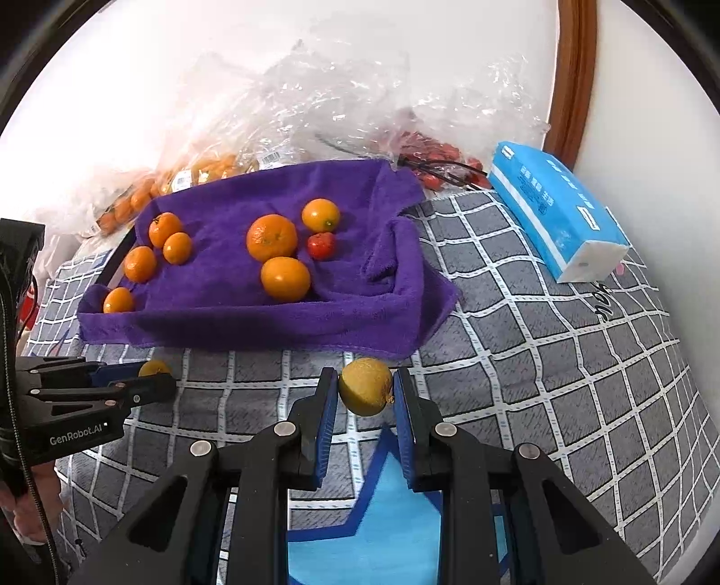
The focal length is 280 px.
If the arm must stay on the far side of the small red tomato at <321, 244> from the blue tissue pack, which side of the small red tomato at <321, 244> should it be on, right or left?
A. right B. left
B.
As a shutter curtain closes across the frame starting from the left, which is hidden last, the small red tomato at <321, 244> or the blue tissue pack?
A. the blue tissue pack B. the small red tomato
A.
